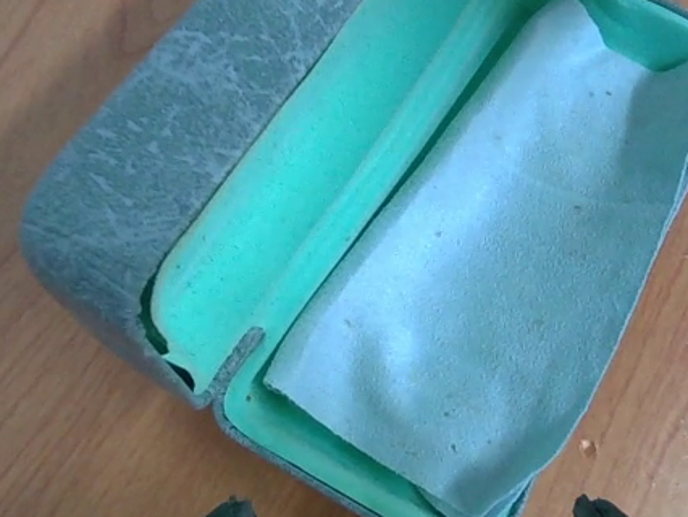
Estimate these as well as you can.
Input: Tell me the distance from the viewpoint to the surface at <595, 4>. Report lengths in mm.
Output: 180 mm.
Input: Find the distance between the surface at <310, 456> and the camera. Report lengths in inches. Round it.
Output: 5 in.
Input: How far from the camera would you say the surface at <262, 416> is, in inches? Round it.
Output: 5 in.
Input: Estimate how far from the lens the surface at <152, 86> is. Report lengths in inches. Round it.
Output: 3 in.
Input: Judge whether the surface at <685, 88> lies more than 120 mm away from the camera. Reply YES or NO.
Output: YES.
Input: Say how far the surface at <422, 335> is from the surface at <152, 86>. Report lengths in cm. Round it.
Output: 8 cm.
